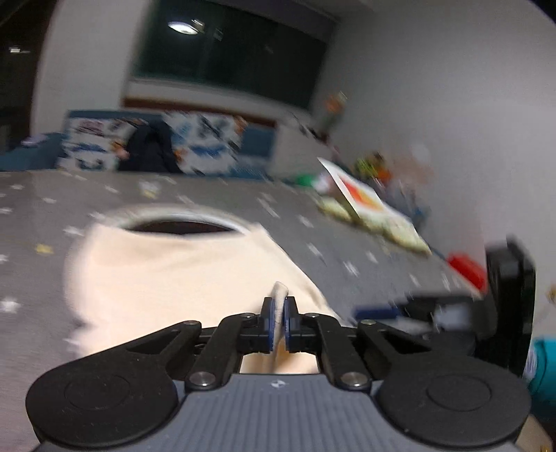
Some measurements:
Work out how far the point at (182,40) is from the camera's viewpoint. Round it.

74 in

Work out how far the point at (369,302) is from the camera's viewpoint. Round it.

13 in

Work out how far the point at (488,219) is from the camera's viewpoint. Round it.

49 in

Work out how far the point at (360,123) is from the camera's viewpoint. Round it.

88 in

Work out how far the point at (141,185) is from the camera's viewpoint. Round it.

19 in

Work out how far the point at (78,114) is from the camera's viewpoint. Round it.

49 in

